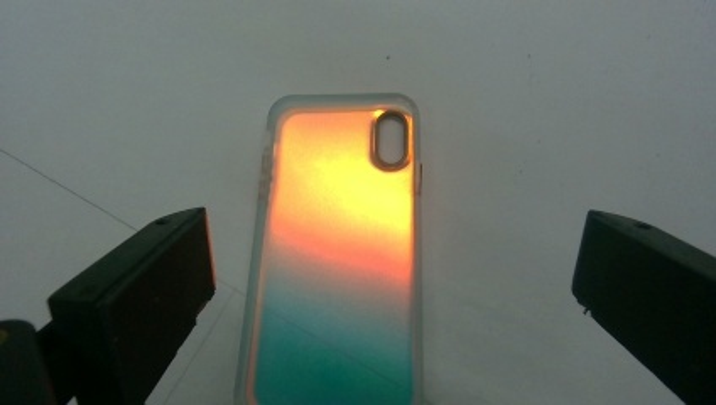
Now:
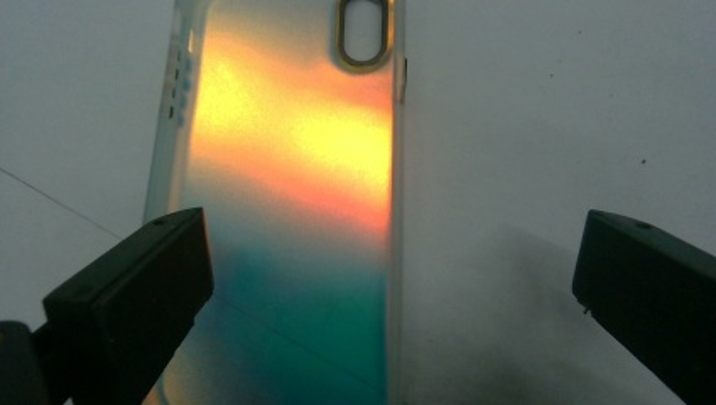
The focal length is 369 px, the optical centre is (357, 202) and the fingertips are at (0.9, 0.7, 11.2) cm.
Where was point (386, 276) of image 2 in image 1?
[411, 311]
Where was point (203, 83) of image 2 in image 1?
[281, 177]
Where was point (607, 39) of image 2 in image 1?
[558, 147]
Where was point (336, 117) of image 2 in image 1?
[374, 202]
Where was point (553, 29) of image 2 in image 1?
[520, 140]
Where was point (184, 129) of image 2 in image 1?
[269, 209]
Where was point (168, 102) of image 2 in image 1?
[261, 192]
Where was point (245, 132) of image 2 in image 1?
[312, 212]
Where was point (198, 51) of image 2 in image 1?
[278, 154]
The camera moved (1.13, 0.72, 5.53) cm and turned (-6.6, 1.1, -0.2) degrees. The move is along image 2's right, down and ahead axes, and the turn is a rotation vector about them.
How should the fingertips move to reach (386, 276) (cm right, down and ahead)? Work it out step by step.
Same point in image 1: (411, 311)
Lens distortion: small
Corrected for the turn = (411, 311) rotated by (6.6, -1.1, 0.2) degrees = (402, 266)
Disparity in x = 402 - 386 = 16 px
Pixels from centre = 402 - 357 = 45 px
Depth = (focal length * move right - pixels from centre * move ahead) / disparity = (369 * 1.13 - 45 * 5.53) / 16 = (416.97 - 248.85) / 16 = 168.12 / 16 = 10.5 cm
Right of the camera = (x - centre x) * depth / focal length = (386 - 357) * 10.5 / 369 = 0.8 cm
Down from the camera = (y - centre y) * depth / focal length = (276 - 202) * 10.5 / 369 = 2.1 cm
Offset = (right, down, depth) - fingertips = (0.8, 2.1, 10.5) - (0.9, 0.7, 11.2) = (-0.1, 1.4, -0.7) cm
Between the fingers? maybe
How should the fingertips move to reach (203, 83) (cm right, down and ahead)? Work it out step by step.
Same point in image 1: (281, 177)
Lens distortion: small
Corrected for the turn = (281, 177) rotated by (6.6, -1.1, 0.2) degrees = (273, 133)
Disparity in x = 273 - 203 = 70 px
Pixels from centre = 273 - 357 = -84 px
Depth = (focal length * move right - pixels from centre * move ahead) / disparity = (369 * 1.13 - (-84) * 5.53) / 70 = (416.97 - (-464.52)) / 70 = 881.49 / 70 = 12.6 cm
Right of the camera = (x - centre x) * depth / focal length = (203 - 357) * 12.6 / 369 = -5.3 cm
Down from the camera = (y - centre y) * depth / focal length = (83 - 202) * 12.6 / 369 = -4.1 cm
Offset = (right, down, depth) - fingertips = (-5.3, -4.1, 12.6) - (0.9, 0.7, 11.2) = (-6.2, -4.8, 1.4) cm
Between the fingers? no
